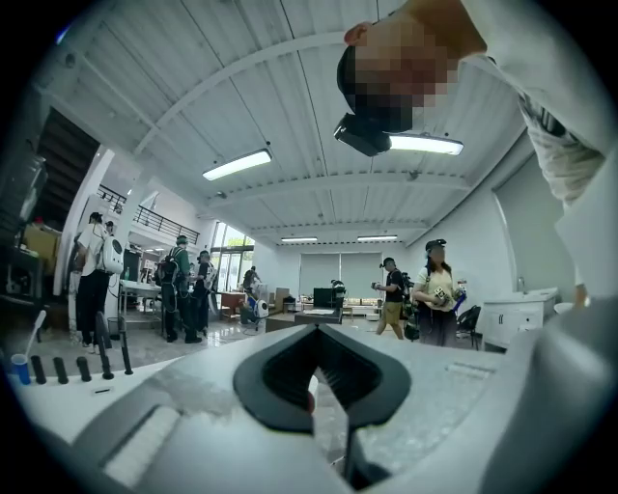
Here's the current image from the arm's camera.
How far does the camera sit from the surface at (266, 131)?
about 1.46 m
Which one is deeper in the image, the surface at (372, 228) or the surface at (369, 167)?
the surface at (372, 228)
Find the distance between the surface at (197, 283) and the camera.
about 2.17 m
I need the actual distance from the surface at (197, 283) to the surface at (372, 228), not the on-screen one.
about 4.05 m
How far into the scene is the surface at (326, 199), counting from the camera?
about 2.88 m
